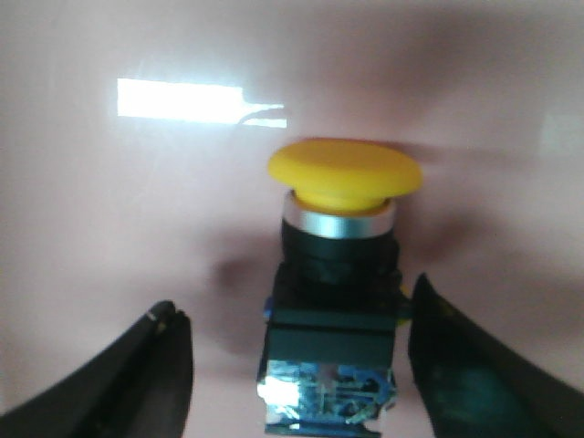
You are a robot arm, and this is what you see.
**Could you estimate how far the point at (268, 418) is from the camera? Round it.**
About 12 cm.

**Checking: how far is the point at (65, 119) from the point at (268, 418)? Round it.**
They're about 10 cm apart.

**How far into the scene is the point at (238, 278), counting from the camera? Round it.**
14 cm from the camera.

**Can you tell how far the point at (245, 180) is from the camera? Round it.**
The camera is 13 cm from the point at (245, 180).

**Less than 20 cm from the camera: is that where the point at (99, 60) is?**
Yes

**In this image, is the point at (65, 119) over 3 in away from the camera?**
Yes

